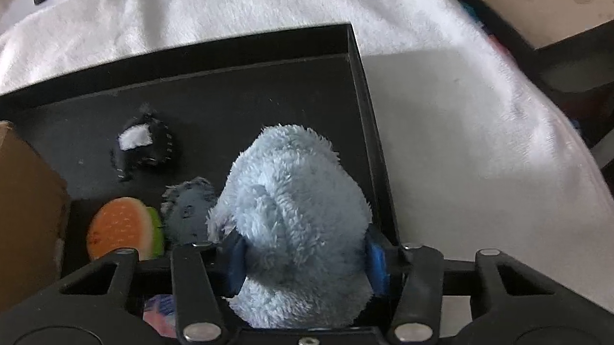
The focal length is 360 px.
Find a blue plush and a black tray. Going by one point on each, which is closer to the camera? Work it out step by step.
Blue plush: pixel (295, 210), depth ≈ 11.5 cm
Black tray: pixel (358, 76), depth ≈ 26.9 cm
Depths: 11.5 < 26.9
Closer to the camera: blue plush
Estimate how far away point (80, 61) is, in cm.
37.2
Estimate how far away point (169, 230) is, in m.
0.211
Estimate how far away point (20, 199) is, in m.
0.175
